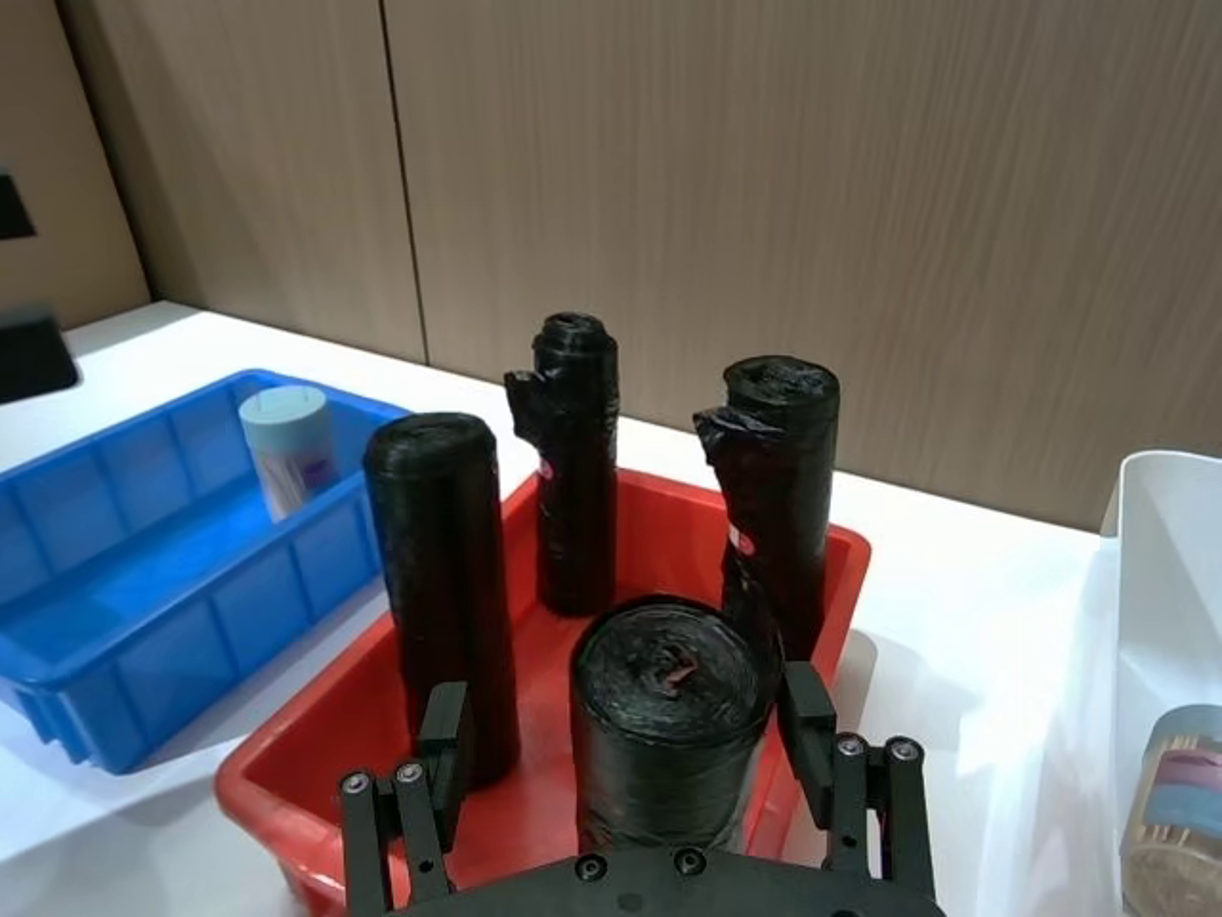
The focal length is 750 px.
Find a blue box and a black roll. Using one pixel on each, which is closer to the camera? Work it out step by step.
Blue box: pixel (117, 574), depth ≈ 44.0 cm
Black roll: pixel (669, 726), depth ≈ 15.3 cm
Compare the depths: 15.3 < 44.0
Answer: black roll
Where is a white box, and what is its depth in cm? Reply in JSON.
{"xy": [1146, 574], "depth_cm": 36.5}
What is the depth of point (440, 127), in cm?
58.0
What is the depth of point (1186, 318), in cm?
40.9
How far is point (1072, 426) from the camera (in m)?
0.46
